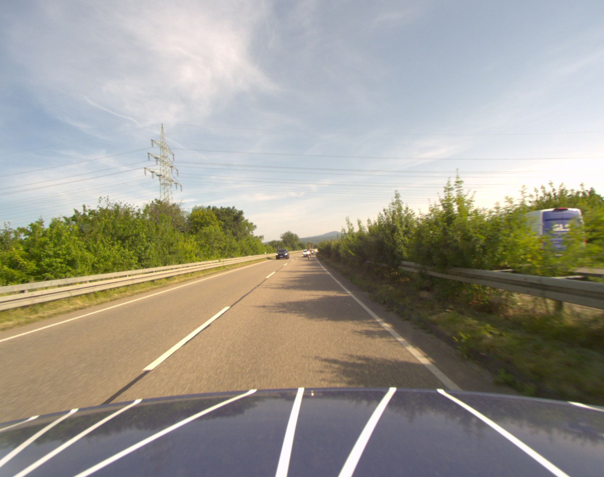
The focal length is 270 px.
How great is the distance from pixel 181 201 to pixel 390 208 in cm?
4856

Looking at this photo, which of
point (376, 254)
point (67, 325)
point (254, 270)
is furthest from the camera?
point (254, 270)

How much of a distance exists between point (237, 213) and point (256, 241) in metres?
23.5

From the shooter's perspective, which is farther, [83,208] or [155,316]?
[83,208]

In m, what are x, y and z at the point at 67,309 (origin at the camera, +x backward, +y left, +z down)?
(-7.86, 6.90, 2.08)

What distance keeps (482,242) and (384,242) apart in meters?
4.49

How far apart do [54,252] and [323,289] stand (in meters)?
11.4

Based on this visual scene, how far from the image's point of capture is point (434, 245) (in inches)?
231

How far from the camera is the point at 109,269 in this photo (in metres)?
14.1

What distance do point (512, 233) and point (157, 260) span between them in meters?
20.3

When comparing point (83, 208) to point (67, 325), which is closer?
point (67, 325)

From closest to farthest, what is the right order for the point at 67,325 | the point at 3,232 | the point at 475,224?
the point at 475,224
the point at 67,325
the point at 3,232

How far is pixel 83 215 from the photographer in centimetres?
3064

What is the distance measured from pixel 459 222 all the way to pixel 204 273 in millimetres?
16122

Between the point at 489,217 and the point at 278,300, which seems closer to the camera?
the point at 489,217

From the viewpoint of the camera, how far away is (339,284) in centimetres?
1220

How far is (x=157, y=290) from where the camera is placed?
38.9 ft

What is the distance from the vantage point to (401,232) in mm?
9610

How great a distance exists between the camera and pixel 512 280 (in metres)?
5.08

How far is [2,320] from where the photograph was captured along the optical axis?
6201 mm

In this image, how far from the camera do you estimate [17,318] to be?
256 inches

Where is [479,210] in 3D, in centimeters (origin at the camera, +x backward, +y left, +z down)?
(-647, -420, -64)

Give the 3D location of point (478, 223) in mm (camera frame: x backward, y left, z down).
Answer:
(-6063, -3935, -335)
